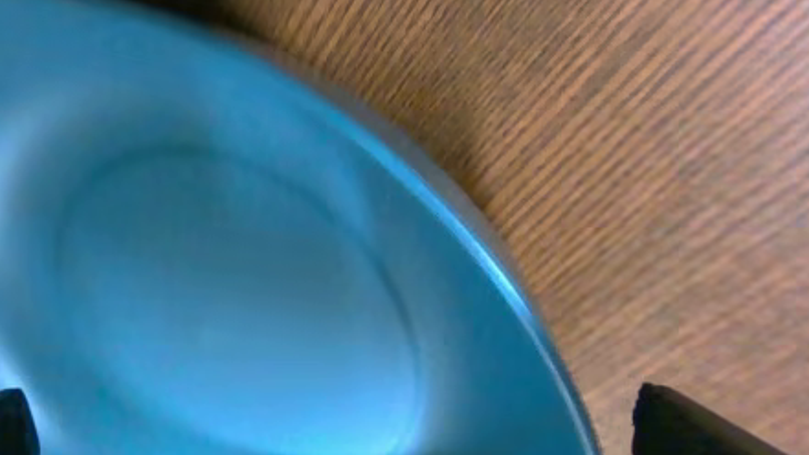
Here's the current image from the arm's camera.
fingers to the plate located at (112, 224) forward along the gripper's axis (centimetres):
7.5
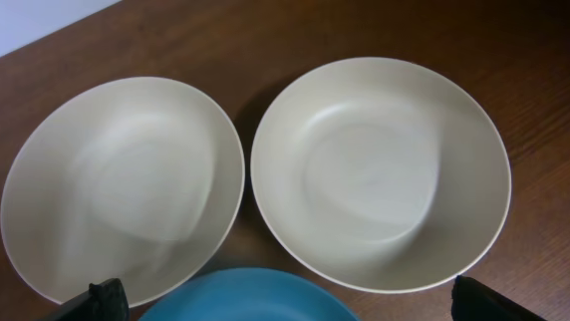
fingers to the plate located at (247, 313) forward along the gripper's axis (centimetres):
11.7
